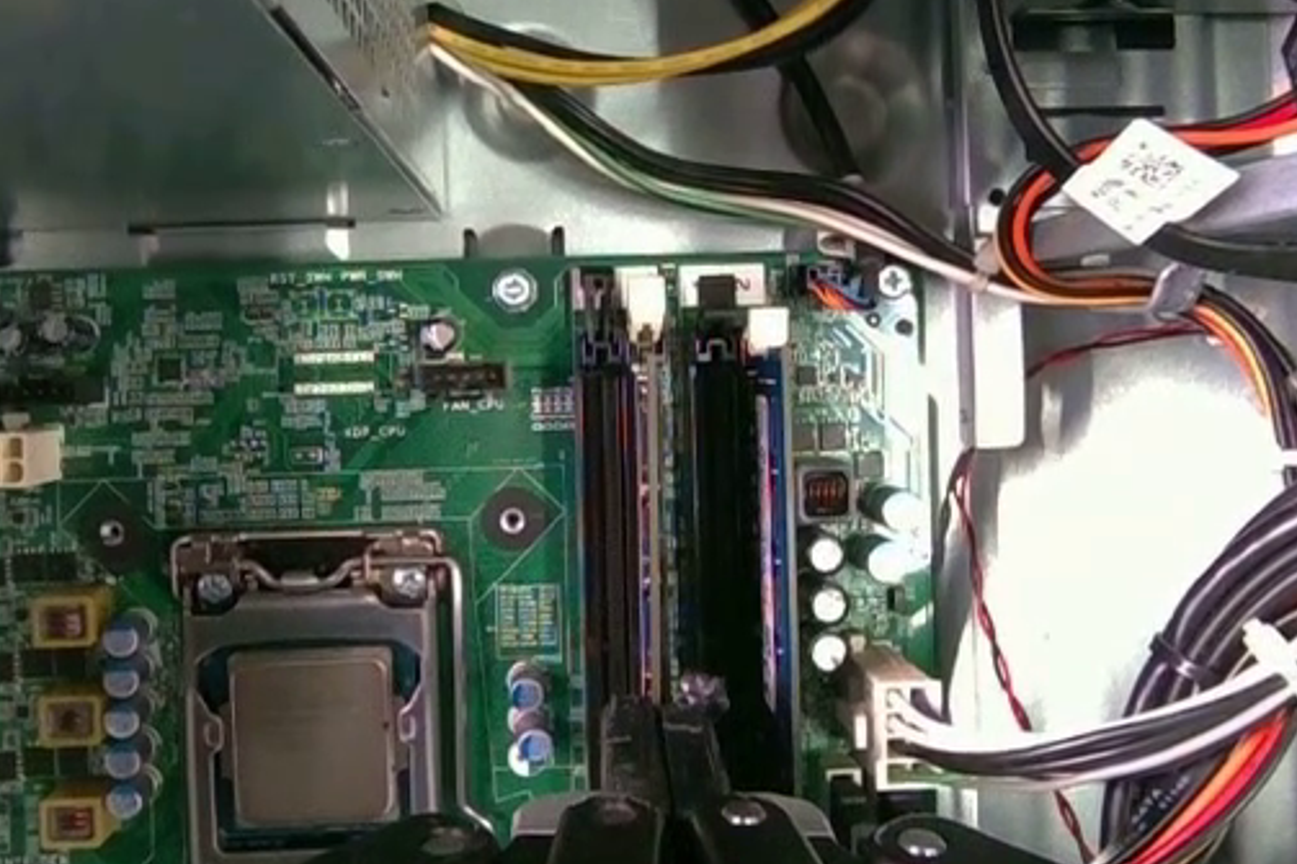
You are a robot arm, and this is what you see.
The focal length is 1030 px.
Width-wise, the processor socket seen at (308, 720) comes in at 31 mm.
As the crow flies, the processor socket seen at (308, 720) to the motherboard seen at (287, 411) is 57 mm.
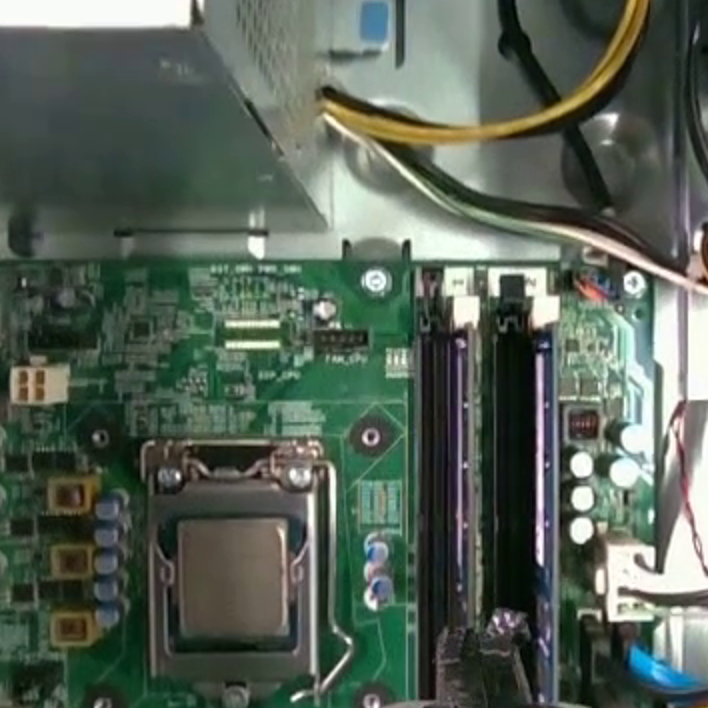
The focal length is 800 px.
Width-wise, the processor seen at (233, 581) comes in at 29 mm.
